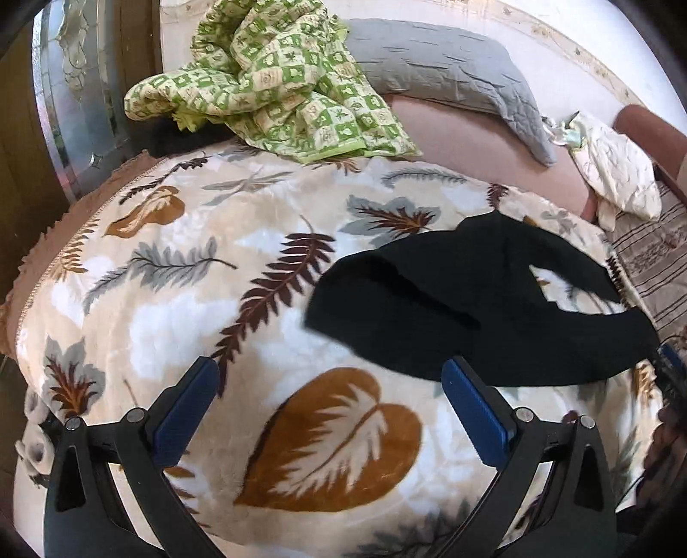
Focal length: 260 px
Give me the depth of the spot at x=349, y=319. 0.233 metres
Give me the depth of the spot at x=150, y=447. 0.052 metres
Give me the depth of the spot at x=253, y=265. 0.267 metres
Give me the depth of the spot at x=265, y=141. 0.485 metres
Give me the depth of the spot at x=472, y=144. 0.511 metres
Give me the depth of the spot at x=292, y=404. 0.189 metres
